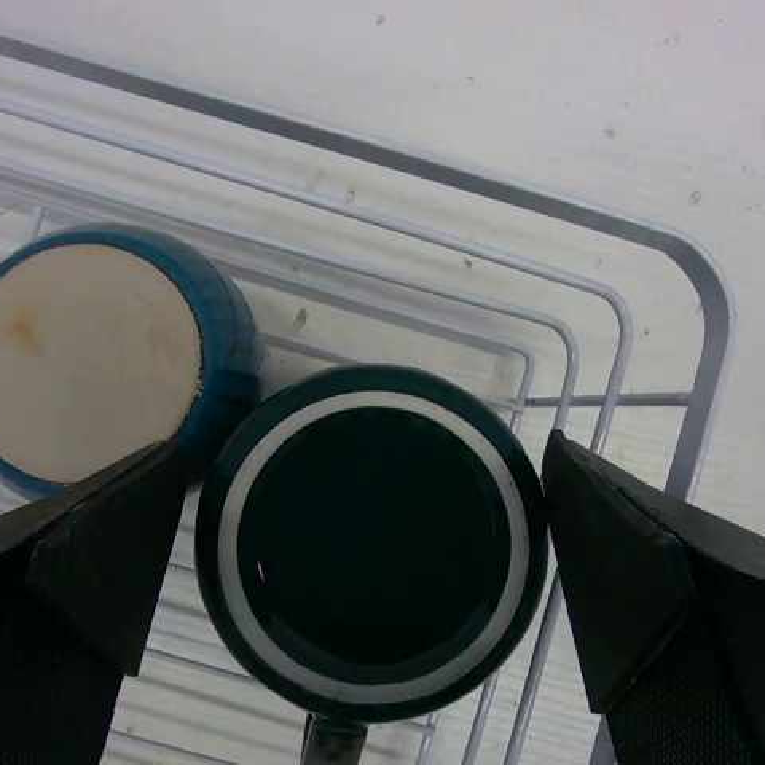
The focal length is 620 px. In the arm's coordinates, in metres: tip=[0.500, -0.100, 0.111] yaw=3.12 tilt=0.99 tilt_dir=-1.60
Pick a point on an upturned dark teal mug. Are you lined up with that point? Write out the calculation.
Upturned dark teal mug: at (370, 550)
Going straight down, the gripper lands at: (358, 490)
Offset right in the image ~ 0.003 m
Offset up in the image ~ -0.012 m
Image right, in the arm's axes = (cos(yaw), sin(yaw)) = (cos(3.12), sin(3.12)) = (-1.000, 0.022)
Image up, in the arm's axes = (-sin(yaw), cos(yaw)) = (-0.022, -1.000)
Move = offset right * image right + offset up * image up = 0.003 * (-1.000, 0.022) + (-0.012) * (-0.022, -1.000) = (-0.003, 0.012) m
Goal = tip + move = (0.500, -0.100) + (-0.003, 0.012) = (0.497, -0.088) m
Length of the move = sqrt((-0.003)**2 + 0.012**2) = 0.012 m
Lined up (within 0.02 m)? 0.012 < 0.02, so yes
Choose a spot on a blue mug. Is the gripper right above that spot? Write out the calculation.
Blue mug: at (80, 360)
Going straight down, the gripper lands at: (358, 490)
Offset right in the image ~ -0.071 m
Offset up in the image ~ 0.032 m
Image right, in the arm's axes = (cos(yaw), sin(yaw)) = (cos(3.12), sin(3.12)) = (-1.000, 0.022)
Image up, in the arm's axes = (-sin(yaw), cos(yaw)) = (-0.022, -1.000)
Move = offset right * image right + offset up * image up = -0.071 * (-1.000, 0.022) + 0.032 * (-0.022, -1.000) = (0.070, -0.034) m
Goal = tip + move = (0.500, -0.100) + (0.070, -0.034) = (0.570, -0.134) m
Length of the move = sqrt(0.070**2 + (-0.034)**2) = 0.078 m
Lined up (within 0.02 m)? 0.078 >= 0.02, so no
